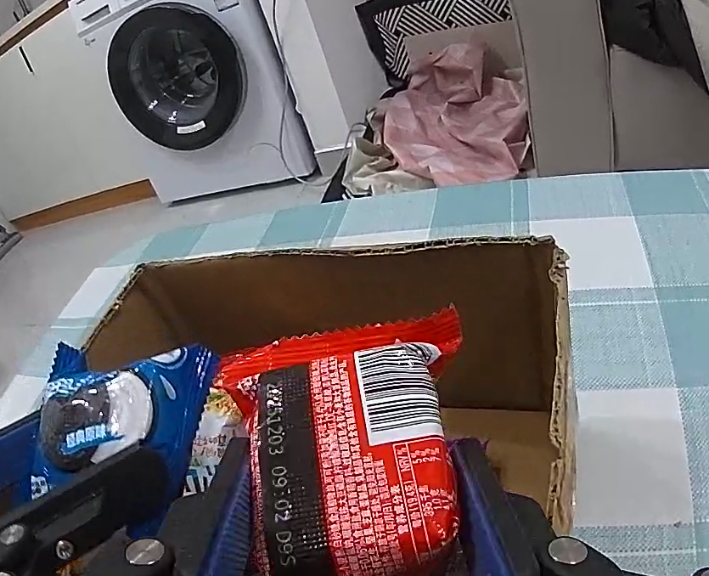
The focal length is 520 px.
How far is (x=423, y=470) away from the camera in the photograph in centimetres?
10.2

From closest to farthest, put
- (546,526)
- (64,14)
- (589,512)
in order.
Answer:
(546,526) < (589,512) < (64,14)

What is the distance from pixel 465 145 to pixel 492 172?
0.23 m

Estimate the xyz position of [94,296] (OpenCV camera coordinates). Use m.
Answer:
(-0.272, 0.006, 0.500)

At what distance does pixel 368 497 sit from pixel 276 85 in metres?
1.73

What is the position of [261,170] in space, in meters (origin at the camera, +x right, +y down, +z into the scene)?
(-0.344, -0.438, 1.880)

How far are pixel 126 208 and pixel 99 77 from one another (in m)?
0.68

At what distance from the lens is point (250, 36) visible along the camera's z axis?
5.059ft

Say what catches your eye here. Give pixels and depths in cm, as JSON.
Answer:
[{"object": "blue cookie packet", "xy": [109, 409], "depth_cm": 12.6}, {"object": "red snack packet", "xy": [356, 460], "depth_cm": 10.5}, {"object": "open cardboard box", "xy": [564, 350], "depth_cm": 14.1}]

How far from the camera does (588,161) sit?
4.384ft

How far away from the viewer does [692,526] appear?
17.9cm

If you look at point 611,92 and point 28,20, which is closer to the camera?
point 611,92

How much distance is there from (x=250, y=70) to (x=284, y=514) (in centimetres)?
174.6

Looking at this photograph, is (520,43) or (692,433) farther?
(520,43)

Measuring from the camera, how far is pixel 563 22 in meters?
1.09

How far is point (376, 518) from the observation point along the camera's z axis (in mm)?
96

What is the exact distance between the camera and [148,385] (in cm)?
13.5

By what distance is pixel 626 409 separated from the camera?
0.24 meters
